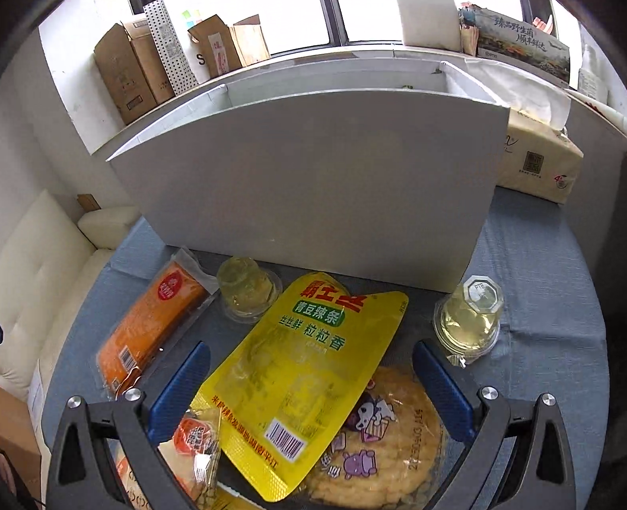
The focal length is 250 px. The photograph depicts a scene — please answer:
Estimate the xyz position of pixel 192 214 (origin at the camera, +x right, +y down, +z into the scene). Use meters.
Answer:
(-0.094, -0.033, 0.174)

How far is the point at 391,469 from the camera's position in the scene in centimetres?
7.1

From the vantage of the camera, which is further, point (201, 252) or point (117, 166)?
point (201, 252)

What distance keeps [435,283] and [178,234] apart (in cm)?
22.1

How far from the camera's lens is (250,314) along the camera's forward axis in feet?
0.533

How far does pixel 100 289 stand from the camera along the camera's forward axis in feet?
0.737

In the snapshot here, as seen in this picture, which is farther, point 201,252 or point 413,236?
point 201,252

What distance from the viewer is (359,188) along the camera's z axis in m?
0.109

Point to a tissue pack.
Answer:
[540, 159]

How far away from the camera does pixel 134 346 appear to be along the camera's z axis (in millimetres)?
145

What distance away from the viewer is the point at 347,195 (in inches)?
4.50

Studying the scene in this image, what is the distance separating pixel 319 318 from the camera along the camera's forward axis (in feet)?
0.396

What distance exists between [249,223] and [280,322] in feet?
0.222

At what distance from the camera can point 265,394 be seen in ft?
0.351

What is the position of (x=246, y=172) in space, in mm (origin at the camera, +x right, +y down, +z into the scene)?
(-35, -44, 123)

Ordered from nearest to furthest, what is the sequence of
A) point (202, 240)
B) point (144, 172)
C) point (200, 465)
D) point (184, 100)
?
point (200, 465), point (144, 172), point (202, 240), point (184, 100)

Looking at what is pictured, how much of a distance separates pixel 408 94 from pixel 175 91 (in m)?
0.846

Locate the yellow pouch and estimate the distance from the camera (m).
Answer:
(301, 378), 0.104 m

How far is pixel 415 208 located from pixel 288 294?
0.096 m

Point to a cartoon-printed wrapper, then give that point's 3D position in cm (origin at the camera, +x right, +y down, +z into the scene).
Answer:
(393, 454), at (3.6, 8.6, 7.6)
